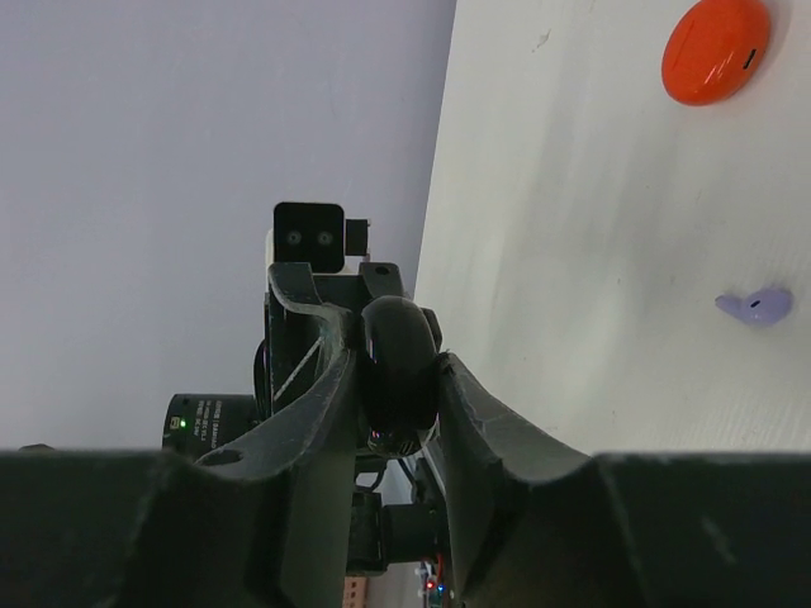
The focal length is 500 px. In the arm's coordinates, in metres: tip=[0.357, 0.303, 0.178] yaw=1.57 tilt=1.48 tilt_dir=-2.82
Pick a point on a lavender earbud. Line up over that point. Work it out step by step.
Lavender earbud: pixel (767, 307)
Spot straight below the gripper: (806, 387)
Error right in the picture ≈ 0.001 m
Error up in the picture ≈ 0.032 m
Picture right, in the arm's axes = (cos(yaw), sin(yaw)) = (cos(1.57), sin(1.57)) = (0.001, 1.000)
Picture up, in the arm's axes = (-sin(yaw), cos(yaw)) = (-1.000, 0.001)
Move = error right * picture right + error up * picture up = 0.001 * (0.001, 1.000) + 0.032 * (-1.000, 0.001) = (-0.032, 0.001) m
Target = tip + move = (0.357, 0.303) + (-0.032, 0.001) = (0.325, 0.304) m
Length of the move = sqrt((-0.032)^2 + 0.001^2) = 0.032 m
Already lined up (within 0.02 m)? 0.032 >= 0.02, so no
